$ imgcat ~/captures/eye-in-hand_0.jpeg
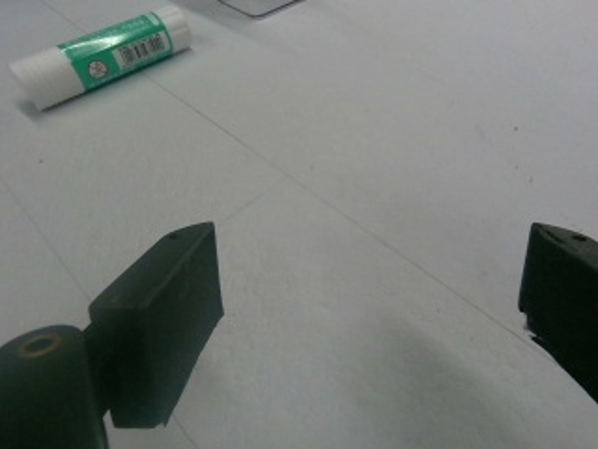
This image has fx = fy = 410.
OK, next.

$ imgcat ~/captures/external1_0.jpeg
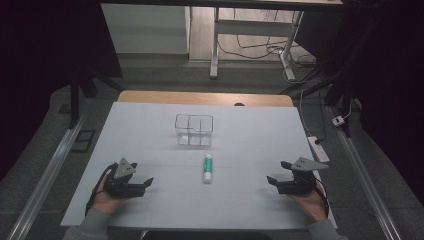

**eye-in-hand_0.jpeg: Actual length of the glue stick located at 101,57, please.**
10 centimeters.

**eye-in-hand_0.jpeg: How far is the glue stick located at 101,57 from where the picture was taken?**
22 centimeters.

